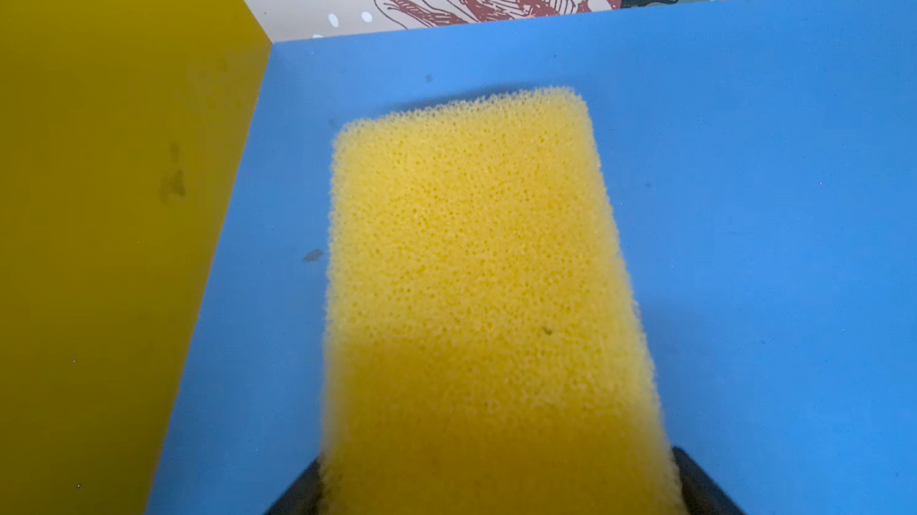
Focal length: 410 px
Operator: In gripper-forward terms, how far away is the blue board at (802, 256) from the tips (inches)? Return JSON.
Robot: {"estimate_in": 1.5}
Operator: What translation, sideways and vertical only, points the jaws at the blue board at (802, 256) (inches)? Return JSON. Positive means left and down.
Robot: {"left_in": -3.4, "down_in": -1.2}
